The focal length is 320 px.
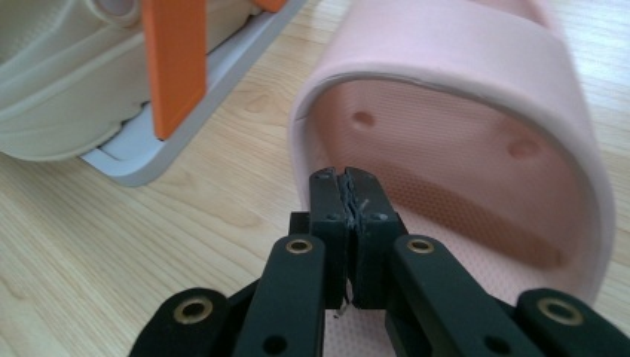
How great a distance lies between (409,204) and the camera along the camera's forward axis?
0.461 ft

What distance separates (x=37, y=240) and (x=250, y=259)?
12.7 centimetres

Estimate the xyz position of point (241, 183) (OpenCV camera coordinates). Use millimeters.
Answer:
(-38, 3, 168)

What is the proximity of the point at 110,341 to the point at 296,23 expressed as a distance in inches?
8.22

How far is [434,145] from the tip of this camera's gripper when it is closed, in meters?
0.07

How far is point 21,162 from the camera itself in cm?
20.9

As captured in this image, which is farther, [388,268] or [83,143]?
[83,143]

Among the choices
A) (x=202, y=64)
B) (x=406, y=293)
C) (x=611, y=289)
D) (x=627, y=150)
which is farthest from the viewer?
(x=202, y=64)

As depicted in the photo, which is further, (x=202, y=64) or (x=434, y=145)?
(x=202, y=64)

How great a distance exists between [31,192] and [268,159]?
15.0 cm

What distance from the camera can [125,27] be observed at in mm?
161

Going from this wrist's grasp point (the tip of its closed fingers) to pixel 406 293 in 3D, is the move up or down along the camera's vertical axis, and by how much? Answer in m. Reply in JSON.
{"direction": "down", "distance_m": 0.017}

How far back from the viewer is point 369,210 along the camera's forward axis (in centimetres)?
8.2

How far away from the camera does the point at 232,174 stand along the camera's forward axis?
17.1cm

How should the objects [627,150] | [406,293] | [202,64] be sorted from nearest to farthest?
[406,293]
[627,150]
[202,64]

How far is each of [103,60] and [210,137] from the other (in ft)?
0.21

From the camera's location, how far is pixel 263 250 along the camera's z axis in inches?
5.84

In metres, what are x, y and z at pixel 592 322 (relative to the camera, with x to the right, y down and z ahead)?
(0.045, 0.024, 0.053)

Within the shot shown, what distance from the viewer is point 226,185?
0.555ft

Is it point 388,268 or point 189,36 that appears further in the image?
point 189,36

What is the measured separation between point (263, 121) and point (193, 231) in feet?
0.23

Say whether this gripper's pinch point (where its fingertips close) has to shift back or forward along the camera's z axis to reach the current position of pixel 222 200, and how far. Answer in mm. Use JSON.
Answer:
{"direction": "forward", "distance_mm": 53}

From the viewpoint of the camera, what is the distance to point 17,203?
193 mm

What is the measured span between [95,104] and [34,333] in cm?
11.5

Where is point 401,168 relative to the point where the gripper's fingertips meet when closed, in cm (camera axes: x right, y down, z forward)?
(3.3, -1.1, 4.1)

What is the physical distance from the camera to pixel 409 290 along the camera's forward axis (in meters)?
0.06

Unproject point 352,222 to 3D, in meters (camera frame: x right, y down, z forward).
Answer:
(0.010, 0.011, 0.083)
